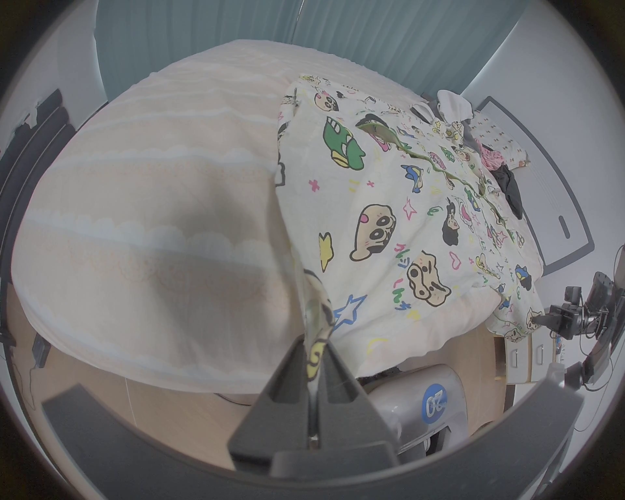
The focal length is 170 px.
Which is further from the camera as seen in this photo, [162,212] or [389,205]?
[389,205]

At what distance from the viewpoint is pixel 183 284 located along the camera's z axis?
3.06 inches

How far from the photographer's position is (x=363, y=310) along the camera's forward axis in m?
0.103

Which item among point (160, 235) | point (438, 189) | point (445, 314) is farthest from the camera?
point (438, 189)

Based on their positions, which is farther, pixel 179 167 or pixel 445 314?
pixel 445 314

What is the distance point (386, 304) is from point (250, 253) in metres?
0.096

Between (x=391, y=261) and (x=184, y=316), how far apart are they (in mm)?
139

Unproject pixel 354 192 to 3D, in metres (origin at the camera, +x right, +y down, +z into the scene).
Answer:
(0.032, -0.043, 0.122)

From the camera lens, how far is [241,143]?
12.8 centimetres

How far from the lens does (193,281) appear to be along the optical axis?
0.080 metres

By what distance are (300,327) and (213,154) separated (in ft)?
0.482

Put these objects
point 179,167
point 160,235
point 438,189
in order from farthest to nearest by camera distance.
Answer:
point 438,189 > point 179,167 > point 160,235

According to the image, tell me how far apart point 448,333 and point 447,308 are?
0.033 m

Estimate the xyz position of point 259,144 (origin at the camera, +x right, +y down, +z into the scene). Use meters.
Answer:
(-0.047, -0.095, 0.133)

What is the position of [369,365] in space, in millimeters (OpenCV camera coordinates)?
(43, 86, 107)

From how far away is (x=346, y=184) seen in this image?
121 millimetres

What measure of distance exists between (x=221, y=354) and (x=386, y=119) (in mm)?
377

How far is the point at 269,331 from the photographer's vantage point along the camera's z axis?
3.39 inches

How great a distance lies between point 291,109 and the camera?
0.532 feet

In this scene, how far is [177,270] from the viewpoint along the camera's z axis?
7.9cm

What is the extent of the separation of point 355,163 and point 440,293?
0.138 meters

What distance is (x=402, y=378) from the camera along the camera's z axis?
0.292 m

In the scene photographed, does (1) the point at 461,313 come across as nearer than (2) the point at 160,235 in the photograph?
No
